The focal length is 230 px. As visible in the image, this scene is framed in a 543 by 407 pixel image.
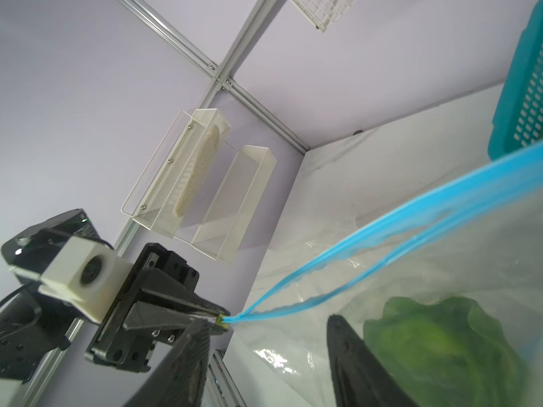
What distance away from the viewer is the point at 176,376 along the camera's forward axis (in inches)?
2.58

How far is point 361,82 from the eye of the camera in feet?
1.797

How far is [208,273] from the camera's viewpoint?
28.48 inches

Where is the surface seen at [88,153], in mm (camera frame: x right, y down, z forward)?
(-474, -120, 574)

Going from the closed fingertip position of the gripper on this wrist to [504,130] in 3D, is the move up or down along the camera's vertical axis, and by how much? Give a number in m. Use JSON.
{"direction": "up", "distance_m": 0.131}

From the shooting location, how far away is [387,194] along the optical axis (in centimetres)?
48.9

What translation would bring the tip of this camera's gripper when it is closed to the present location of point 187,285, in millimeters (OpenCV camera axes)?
(-97, 40, 170)

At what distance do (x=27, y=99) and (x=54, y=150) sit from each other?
0.118 metres

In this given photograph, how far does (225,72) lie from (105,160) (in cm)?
41.1

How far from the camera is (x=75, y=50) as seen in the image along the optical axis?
1.855ft

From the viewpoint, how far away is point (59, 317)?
0.819 ft

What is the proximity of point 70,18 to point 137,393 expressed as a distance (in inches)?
33.31

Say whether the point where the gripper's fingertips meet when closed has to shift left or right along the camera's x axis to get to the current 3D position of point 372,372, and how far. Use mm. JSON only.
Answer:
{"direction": "right", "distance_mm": 30}

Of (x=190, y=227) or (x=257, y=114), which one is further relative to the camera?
(x=257, y=114)

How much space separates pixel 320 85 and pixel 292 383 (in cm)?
64.9

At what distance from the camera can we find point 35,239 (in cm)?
19.6

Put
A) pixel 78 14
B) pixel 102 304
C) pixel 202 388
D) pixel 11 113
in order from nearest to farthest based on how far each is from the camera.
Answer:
1. pixel 202 388
2. pixel 102 304
3. pixel 11 113
4. pixel 78 14

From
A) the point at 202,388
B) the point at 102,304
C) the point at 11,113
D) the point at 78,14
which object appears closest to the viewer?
the point at 202,388

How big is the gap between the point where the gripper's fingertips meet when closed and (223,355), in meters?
0.758

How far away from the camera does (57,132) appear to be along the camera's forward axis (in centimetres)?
54.4

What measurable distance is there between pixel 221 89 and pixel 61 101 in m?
0.429

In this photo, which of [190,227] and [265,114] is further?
[265,114]

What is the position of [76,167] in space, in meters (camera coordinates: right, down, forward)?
(-0.494, -0.086, 0.562)

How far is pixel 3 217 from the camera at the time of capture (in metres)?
0.496

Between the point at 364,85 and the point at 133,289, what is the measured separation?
0.600m

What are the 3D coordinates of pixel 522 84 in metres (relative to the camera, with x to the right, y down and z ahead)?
(0.311, -0.137, 0.286)

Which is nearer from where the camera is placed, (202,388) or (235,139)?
(202,388)
